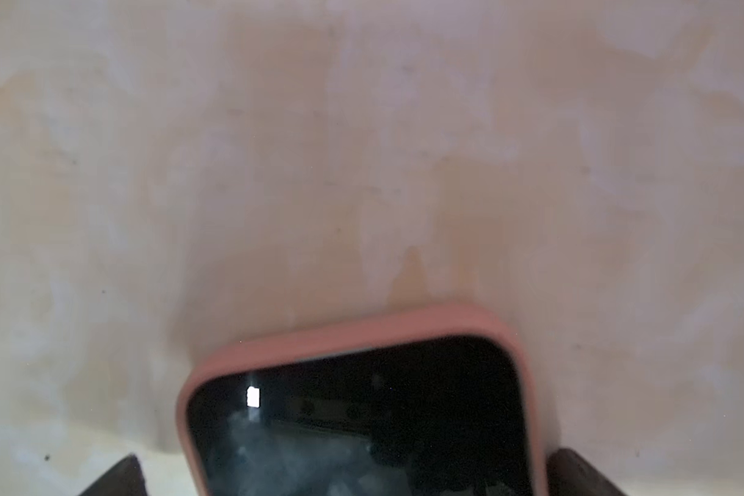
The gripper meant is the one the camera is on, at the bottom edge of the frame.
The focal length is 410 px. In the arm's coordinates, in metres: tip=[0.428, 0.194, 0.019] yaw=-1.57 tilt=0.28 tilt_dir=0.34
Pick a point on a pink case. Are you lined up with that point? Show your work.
Pink case: at (441, 321)
Going straight down, the gripper lands at: (340, 474)
Error right in the image ≈ 0.021 m
Error up in the image ≈ 0.036 m
Image right, in the arm's axes = (cos(yaw), sin(yaw)) = (cos(-1.57), sin(-1.57)) = (0.001, -1.000)
Image up, in the arm's axes = (-sin(yaw), cos(yaw)) = (1.000, 0.001)
Move = error right × image right + error up × image up = 0.021 × (0.001, -1.000) + 0.036 × (1.000, 0.001) = (0.036, -0.021) m
Goal = tip + move = (0.428, 0.194) + (0.036, -0.021) = (0.464, 0.173) m
Length of the move = √(0.036² + (-0.021)²) = 0.042 m
Lined up (within 0.02 m)? 0.042 ≥ 0.02, so no
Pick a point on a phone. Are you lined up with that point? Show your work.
Phone: at (359, 437)
Going straight down, the gripper lands at: (340, 474)
Error right in the image ≈ 0.005 m
Error up in the image ≈ 0.011 m
Image right, in the arm's axes = (cos(yaw), sin(yaw)) = (cos(-1.57), sin(-1.57)) = (0.001, -1.000)
Image up, in the arm's axes = (-sin(yaw), cos(yaw)) = (1.000, 0.001)
Move = error right × image right + error up × image up = 0.005 × (0.001, -1.000) + 0.011 × (1.000, 0.001) = (0.011, -0.005) m
Goal = tip + move = (0.428, 0.194) + (0.011, -0.005) = (0.439, 0.189) m
Length of the move = √(0.011² + (-0.005)²) = 0.012 m
Lined up (within 0.02 m)? 0.012 < 0.02, so yes
